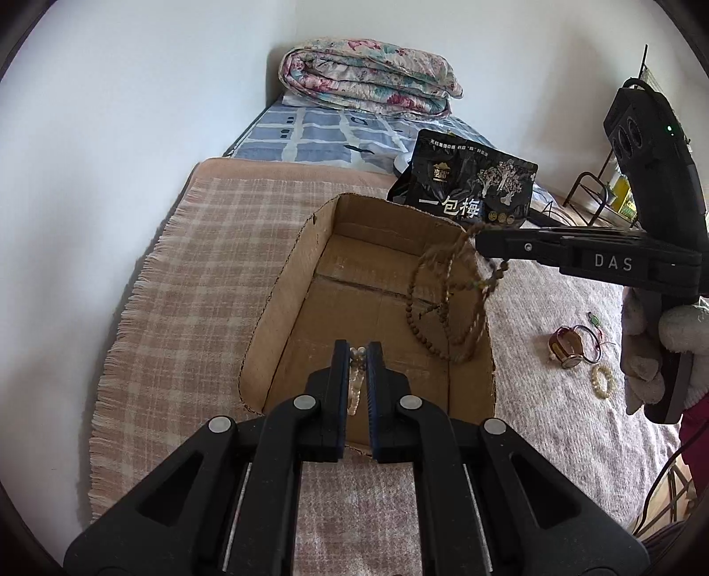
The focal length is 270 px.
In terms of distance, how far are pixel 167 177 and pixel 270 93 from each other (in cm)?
82.3

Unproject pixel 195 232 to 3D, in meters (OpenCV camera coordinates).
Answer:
(-0.214, -0.062, 0.317)

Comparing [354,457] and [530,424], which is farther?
[530,424]

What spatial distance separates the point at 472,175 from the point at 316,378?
370 mm

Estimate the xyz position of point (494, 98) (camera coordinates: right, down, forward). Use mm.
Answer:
(878, -1146, 1282)

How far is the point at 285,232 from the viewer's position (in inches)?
13.57

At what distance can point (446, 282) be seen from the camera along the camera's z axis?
32.0 centimetres

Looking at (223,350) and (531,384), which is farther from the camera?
(531,384)

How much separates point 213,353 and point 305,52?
1015 millimetres

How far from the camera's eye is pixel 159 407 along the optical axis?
16.9cm

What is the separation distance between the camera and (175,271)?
268mm

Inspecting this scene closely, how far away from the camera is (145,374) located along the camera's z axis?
0.18 metres

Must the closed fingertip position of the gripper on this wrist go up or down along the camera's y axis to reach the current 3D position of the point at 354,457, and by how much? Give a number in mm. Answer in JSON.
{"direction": "down", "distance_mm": 106}

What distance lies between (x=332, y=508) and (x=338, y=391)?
0.15 meters

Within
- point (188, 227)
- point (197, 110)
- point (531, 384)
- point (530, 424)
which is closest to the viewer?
point (530, 424)

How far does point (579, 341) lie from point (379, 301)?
0.29 m

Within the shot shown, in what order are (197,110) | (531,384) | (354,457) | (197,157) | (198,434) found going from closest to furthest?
(198,434) < (354,457) < (531,384) < (197,110) < (197,157)

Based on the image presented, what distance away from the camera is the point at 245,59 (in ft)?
1.66

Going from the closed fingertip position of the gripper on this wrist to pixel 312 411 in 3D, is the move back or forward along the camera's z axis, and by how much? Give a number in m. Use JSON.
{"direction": "back", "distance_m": 0.055}

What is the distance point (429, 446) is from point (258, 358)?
148 mm

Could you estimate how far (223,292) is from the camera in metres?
0.27

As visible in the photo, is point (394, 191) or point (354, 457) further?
point (394, 191)

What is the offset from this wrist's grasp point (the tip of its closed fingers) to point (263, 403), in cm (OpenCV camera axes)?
(-7.2, 6.2, 5.8)

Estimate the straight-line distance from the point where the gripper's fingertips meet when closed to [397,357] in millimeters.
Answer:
128

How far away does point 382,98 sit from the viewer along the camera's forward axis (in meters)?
0.91

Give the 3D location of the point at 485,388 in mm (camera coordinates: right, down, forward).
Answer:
(99, 83, 180)

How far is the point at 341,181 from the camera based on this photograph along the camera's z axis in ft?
1.52
